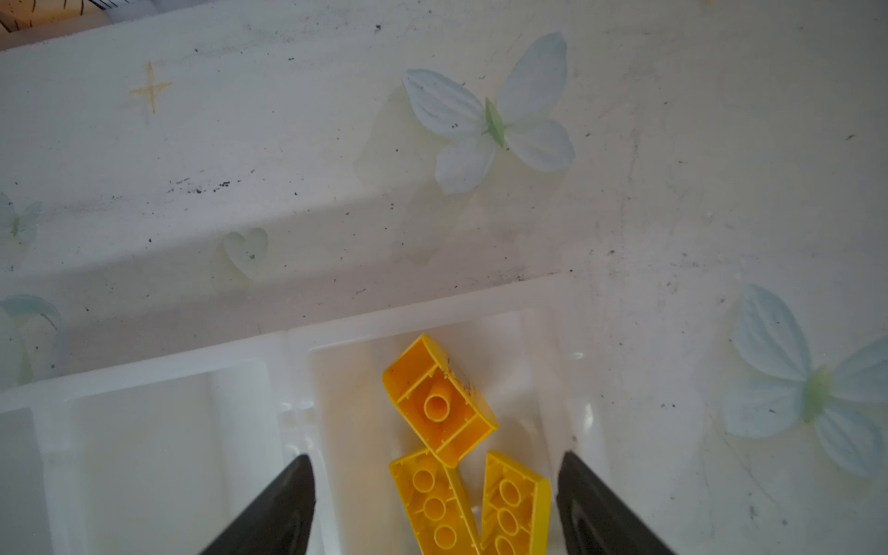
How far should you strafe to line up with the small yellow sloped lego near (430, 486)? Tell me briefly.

0.4cm to the left, approximately.

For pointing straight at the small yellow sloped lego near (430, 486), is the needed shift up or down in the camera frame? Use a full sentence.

Shift down, then it points at the small yellow sloped lego near (430, 486).

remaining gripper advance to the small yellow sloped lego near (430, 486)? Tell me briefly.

4.9cm from the fingertips.

